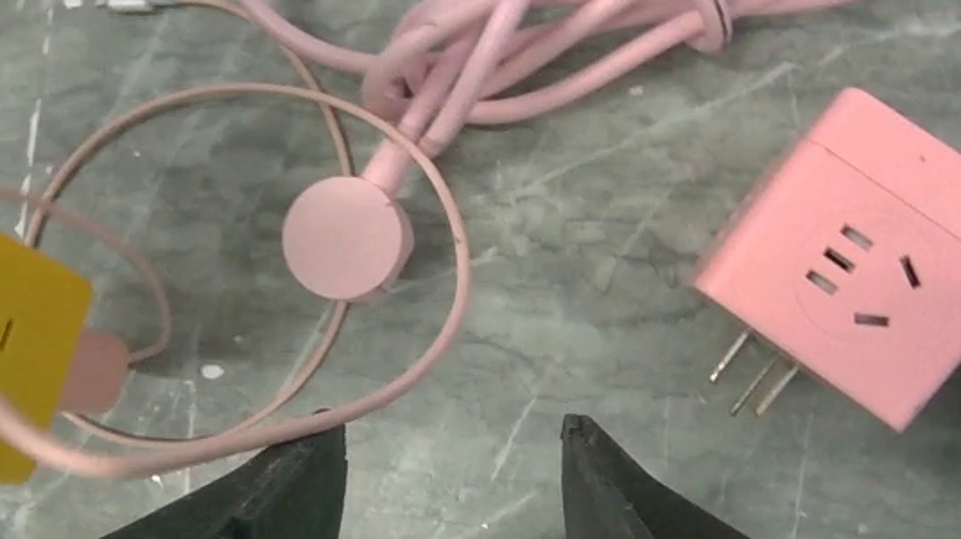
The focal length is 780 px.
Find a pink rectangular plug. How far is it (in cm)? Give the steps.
Location: (881, 249)
Endpoints: (794, 362), (953, 150)
Apparent span = sqrt((953 - 794)^2 + (362 - 150)^2) = 265 px
True span ≈ 5.9 cm
Distance = focal length * true span / apparent span = 780 * 5.9 / 265 = 17.4 cm
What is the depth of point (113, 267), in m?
0.280
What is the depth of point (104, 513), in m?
0.287
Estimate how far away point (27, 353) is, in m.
0.180
